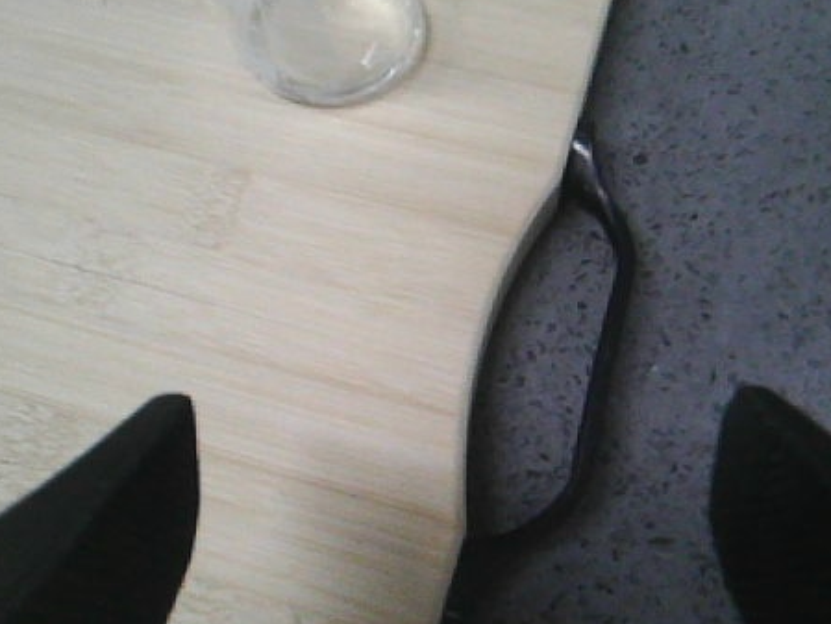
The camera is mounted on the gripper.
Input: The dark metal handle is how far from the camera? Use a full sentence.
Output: In camera coordinates, the dark metal handle has a depth of 16.9 cm.
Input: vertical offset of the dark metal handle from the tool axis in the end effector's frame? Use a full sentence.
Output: To line the gripper up with the dark metal handle in its own frame, it must move 4.8 cm down.
